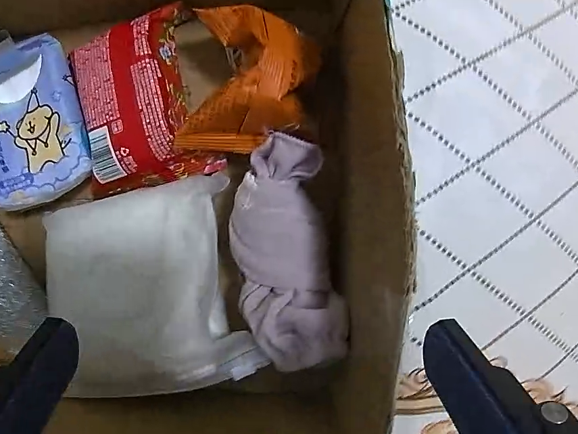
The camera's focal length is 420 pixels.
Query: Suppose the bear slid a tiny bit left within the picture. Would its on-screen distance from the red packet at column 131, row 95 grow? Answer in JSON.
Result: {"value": "yes"}
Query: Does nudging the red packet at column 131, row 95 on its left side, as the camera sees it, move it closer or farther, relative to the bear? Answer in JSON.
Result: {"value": "farther"}
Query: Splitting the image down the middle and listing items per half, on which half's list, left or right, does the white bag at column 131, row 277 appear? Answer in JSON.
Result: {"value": "left"}
